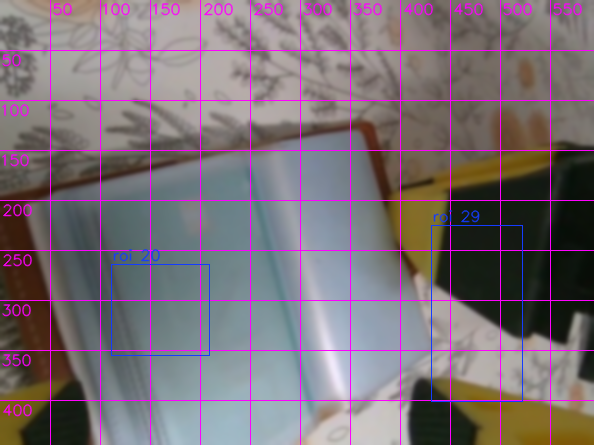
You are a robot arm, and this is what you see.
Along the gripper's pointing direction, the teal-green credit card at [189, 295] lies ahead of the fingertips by 5.2cm.
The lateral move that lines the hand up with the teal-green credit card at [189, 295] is 1.6cm to the left.
